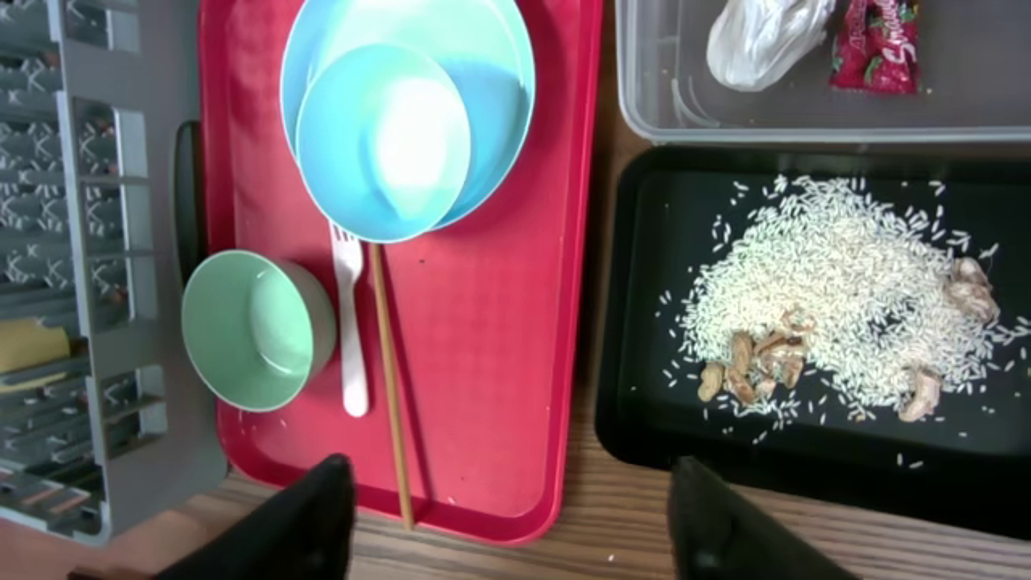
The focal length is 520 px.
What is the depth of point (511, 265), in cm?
35.6
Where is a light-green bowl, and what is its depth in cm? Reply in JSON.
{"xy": [260, 316], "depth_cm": 42.1}
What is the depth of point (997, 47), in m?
0.260
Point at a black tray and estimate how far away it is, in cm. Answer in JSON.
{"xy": [825, 461], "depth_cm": 31.5}
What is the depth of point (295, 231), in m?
0.403
